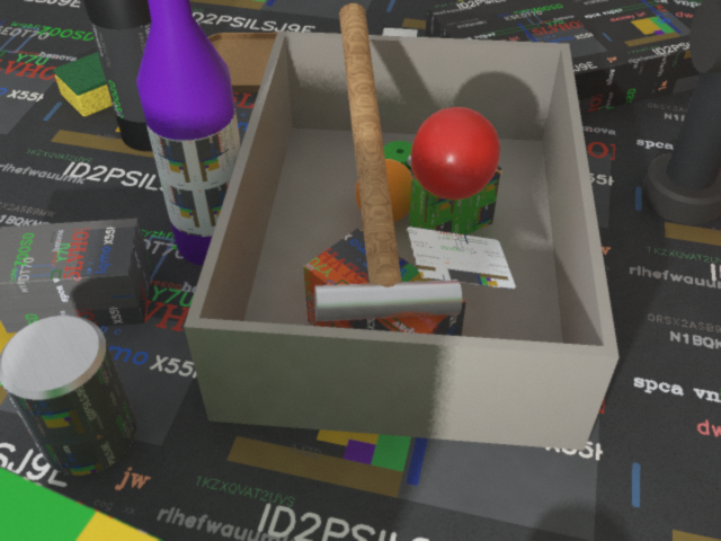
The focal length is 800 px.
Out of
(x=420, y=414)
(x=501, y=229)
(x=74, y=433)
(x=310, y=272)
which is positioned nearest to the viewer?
(x=74, y=433)

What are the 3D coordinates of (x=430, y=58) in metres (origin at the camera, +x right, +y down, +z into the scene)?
(0.073, -0.221, 0.830)

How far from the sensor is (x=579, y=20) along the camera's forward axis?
0.965m

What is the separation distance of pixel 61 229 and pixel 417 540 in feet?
1.334

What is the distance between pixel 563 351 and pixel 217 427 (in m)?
0.281

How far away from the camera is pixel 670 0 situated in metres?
1.113

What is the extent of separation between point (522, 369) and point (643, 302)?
23.0 cm

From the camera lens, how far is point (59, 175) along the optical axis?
0.862m

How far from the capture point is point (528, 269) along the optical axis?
75.7 centimetres

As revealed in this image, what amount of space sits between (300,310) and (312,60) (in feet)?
0.937

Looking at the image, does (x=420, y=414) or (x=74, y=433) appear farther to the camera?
(x=420, y=414)

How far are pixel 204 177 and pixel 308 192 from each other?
167mm

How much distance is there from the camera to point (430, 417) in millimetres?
614

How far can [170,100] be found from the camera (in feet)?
2.071

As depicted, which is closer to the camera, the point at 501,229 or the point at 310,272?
the point at 310,272

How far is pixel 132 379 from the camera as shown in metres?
0.677

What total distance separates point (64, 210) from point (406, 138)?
1.227ft

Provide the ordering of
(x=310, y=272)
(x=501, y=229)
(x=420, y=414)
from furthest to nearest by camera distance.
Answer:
(x=501, y=229)
(x=310, y=272)
(x=420, y=414)

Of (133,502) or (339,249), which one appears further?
(339,249)

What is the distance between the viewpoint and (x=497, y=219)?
0.805m

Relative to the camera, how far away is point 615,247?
30.75 inches

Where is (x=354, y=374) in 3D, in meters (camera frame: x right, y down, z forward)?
(-0.005, 0.076, 0.583)

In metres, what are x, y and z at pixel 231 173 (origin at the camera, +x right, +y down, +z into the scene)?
(-0.114, -0.086, 0.704)
